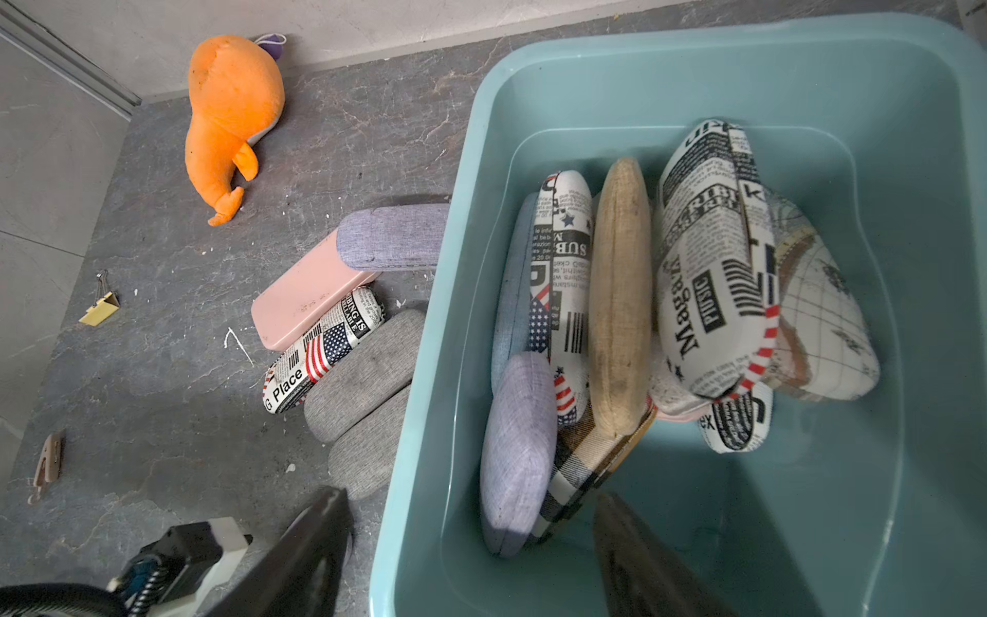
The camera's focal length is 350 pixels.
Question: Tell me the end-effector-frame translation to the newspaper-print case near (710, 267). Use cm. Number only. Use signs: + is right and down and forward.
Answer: [10.3, -3.5, 8.3]

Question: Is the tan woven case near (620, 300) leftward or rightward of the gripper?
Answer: right

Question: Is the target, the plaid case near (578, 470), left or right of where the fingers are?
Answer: right

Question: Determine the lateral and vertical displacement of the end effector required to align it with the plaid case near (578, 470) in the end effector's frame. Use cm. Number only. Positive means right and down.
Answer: [7.2, 11.9]

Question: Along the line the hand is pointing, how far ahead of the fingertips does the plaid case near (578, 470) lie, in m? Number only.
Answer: 0.111

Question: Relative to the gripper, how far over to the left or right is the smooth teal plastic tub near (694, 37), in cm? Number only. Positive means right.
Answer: 11.4

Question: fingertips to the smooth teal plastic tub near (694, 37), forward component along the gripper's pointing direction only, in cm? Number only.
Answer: 16.1

